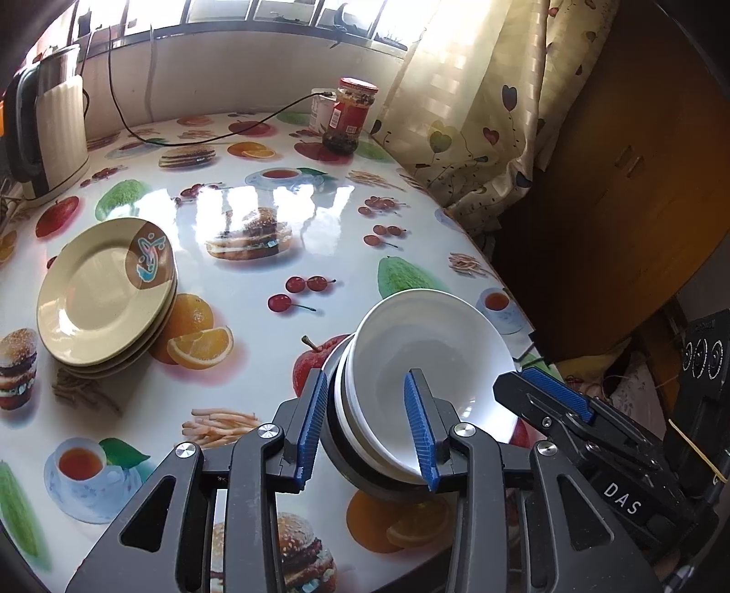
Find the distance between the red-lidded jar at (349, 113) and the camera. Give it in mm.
Around 380 millimeters.
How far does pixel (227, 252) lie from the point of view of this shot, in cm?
Around 24.7 centimeters.
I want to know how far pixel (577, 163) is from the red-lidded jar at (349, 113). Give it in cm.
Around 81.2 centimeters.
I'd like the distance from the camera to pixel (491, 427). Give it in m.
Around 0.142 meters.
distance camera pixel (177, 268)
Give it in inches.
Around 8.6 inches.
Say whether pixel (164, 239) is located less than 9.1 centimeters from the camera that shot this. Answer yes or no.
No.
